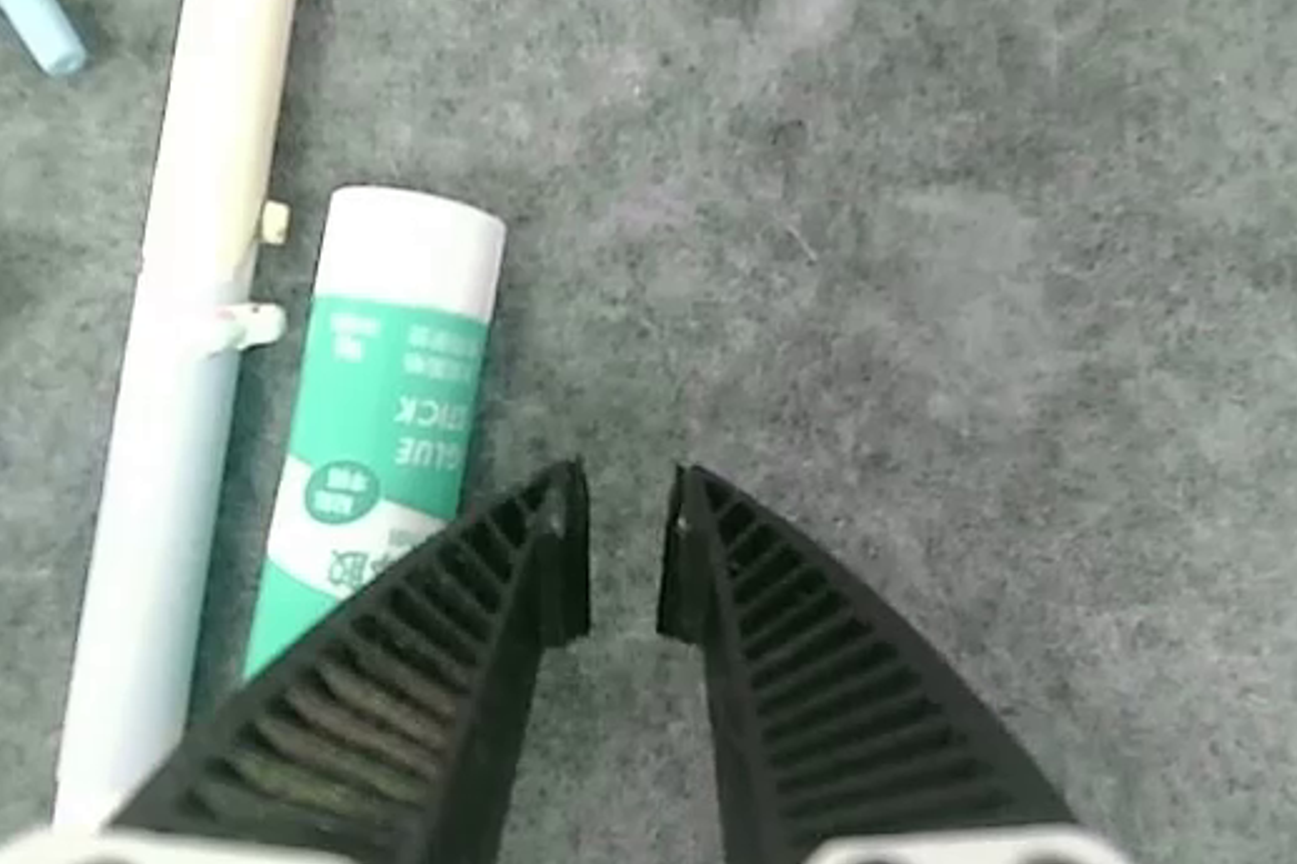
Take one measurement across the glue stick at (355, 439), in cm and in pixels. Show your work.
Physical size ≈ 1.9 cm
Edges: (291, 427), (466, 460)
Apparent size = √((466 - 291)² + (460 - 427)²) = 178 px
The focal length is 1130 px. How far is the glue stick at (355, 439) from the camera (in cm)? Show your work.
Distance = focal length · physical size / apparent size = 1130 · 1.9 / 178 = 12.1 cm
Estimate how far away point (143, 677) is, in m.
0.124
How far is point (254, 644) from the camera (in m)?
0.124
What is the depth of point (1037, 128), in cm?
14.9
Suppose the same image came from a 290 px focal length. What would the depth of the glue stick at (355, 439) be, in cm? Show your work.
Distance = focal length · physical size / apparent size = 290 · 1.9 / 178 = 3.1 cm
